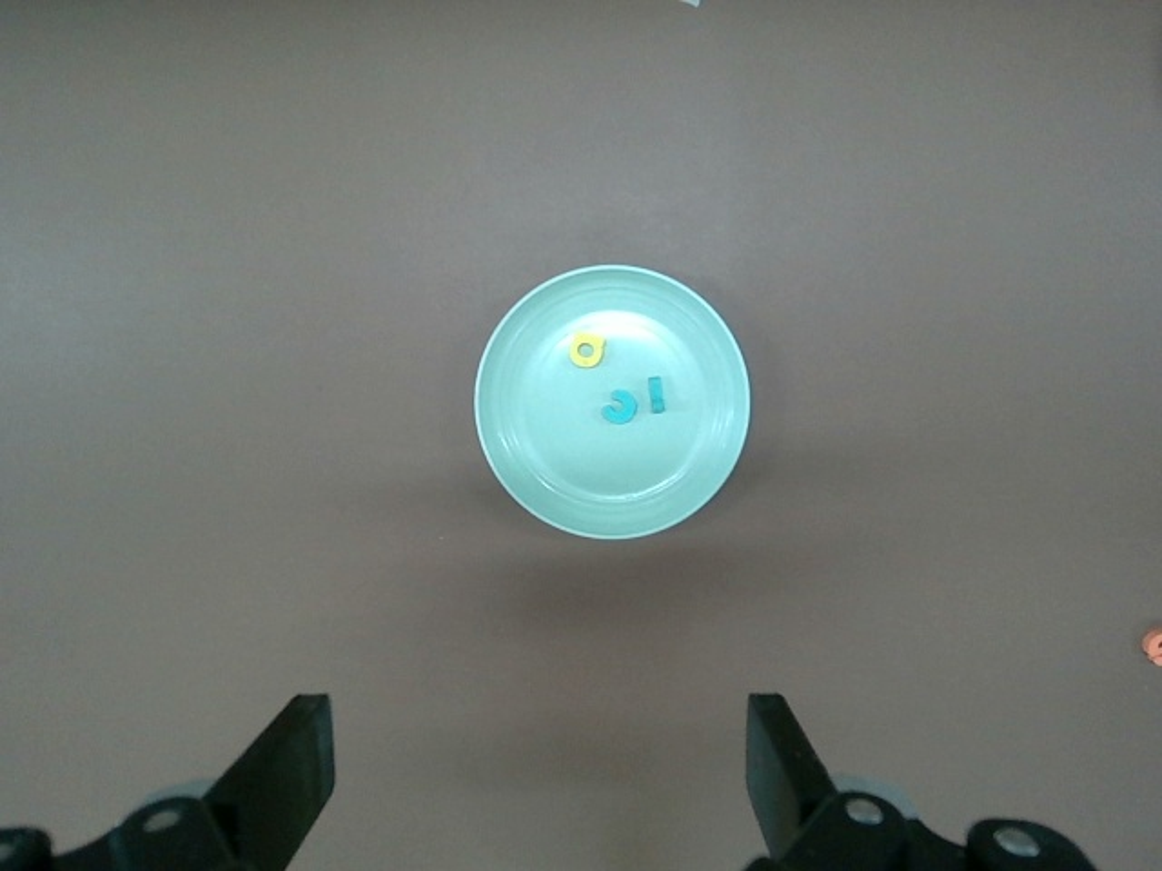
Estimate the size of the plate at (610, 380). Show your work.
Physical size ≈ 19.6 cm
Edges: (612, 265), (612, 538)
Size in pixels = 538 - 265 = 273 px
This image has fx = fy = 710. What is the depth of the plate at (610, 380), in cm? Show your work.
Depth = focal length * physical size / size in pixels = 710 * 19.6 / 273 = 51.0 cm
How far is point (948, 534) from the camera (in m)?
0.53
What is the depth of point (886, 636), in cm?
54.3
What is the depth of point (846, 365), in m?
0.52
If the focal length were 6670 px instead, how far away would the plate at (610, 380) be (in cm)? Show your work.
Depth = focal length * physical size / size in pixels = 6670 * 19.6 / 273 = 478.9 cm
